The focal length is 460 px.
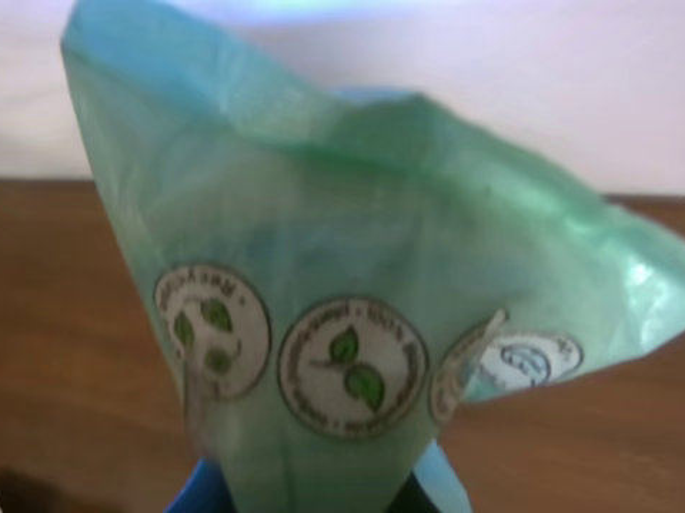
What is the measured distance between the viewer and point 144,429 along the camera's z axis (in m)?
0.236

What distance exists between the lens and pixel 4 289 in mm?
301

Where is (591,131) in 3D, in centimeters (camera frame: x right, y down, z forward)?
(10.9, -5.5, 21.5)

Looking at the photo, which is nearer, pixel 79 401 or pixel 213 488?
pixel 213 488

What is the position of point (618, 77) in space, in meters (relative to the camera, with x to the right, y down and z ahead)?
(0.106, -0.069, 0.188)

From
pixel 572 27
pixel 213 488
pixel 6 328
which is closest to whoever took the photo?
pixel 213 488

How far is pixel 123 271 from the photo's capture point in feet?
0.931

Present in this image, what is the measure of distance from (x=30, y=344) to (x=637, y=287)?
318mm

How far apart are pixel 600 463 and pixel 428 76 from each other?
0.171 metres

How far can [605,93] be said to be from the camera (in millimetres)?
196

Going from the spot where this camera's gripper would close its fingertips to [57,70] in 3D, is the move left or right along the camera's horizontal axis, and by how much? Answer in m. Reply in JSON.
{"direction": "left", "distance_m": 0.146}

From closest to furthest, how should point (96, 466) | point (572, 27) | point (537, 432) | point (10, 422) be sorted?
point (572, 27) → point (537, 432) → point (96, 466) → point (10, 422)

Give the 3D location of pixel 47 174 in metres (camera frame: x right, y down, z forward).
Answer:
(-0.231, -0.064, 0.339)

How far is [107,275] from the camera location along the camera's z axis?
28.6 cm

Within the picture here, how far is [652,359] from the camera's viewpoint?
203 millimetres

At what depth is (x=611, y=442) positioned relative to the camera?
0.194m

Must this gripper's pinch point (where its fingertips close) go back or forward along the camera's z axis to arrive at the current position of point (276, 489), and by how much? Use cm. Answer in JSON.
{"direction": "back", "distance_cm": 3.4}

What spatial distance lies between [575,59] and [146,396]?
255mm

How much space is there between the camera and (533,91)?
0.657ft

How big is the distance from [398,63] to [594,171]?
114 mm

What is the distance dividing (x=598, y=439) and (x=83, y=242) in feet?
1.022

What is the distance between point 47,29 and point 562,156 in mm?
258

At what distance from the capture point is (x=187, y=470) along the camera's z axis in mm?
222

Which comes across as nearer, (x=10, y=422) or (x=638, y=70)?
(x=638, y=70)

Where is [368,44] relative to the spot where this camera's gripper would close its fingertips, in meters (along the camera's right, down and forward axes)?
(0.020, -0.122, 0.097)

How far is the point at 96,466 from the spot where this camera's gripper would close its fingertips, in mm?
200
